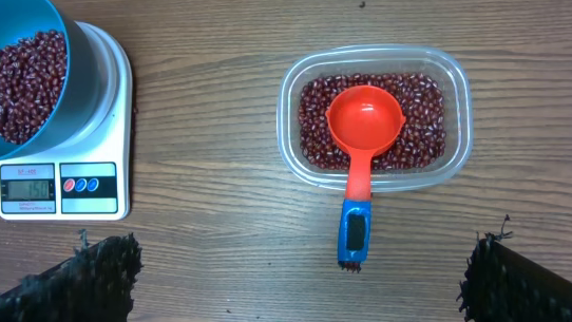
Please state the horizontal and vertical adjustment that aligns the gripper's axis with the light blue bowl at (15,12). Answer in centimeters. left: 30, then up: 4
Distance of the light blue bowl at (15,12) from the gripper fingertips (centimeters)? 42
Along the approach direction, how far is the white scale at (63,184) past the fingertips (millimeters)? 239
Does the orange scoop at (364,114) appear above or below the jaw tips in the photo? Above.
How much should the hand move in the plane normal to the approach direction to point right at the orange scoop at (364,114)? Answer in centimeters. right: 5, then down: 5
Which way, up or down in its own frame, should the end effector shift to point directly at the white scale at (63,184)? down
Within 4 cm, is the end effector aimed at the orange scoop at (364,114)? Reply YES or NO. NO.
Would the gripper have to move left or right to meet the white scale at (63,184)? left
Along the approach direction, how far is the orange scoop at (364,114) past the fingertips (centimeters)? 22
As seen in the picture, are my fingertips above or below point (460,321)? Above.
